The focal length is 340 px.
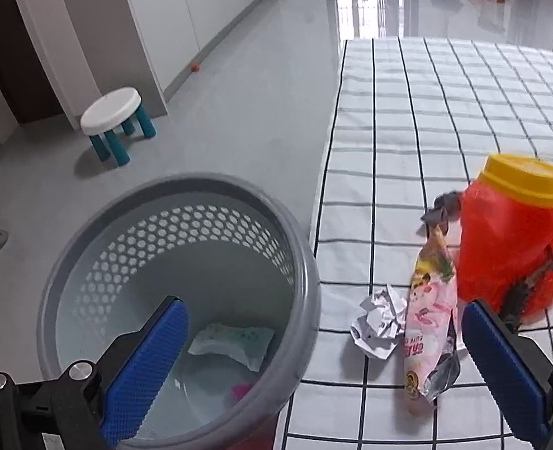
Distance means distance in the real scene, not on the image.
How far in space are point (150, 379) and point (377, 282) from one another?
0.196m

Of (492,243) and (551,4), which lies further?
(551,4)

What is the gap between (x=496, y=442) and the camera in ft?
0.502

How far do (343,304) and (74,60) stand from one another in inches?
62.31

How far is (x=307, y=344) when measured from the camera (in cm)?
21.8

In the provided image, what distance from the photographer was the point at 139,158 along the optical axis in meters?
1.218

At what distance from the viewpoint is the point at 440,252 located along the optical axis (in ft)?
0.701

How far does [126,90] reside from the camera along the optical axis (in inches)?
46.37

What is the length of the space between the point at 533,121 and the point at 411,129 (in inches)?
6.80

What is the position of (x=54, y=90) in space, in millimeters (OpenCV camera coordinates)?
(-1135, -630, 1355)

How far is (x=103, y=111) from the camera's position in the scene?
3.651ft

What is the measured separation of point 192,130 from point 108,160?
0.373 metres

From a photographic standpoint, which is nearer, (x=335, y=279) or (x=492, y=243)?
(x=492, y=243)

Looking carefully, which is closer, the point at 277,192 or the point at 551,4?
the point at 277,192

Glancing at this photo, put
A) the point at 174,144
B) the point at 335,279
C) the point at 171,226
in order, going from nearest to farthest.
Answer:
the point at 335,279 → the point at 171,226 → the point at 174,144

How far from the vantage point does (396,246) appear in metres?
0.264

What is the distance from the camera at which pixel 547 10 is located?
1.821m

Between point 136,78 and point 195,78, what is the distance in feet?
1.247

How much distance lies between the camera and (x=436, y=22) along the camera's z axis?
1697 mm

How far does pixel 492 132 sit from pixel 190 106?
1.301m

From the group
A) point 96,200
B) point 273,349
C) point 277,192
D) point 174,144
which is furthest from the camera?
point 174,144

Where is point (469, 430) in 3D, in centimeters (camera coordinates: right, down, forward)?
(11.6, 13.4, 16.5)

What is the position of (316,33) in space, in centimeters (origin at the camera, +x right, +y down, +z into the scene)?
(20.0, -107.6, 171.7)
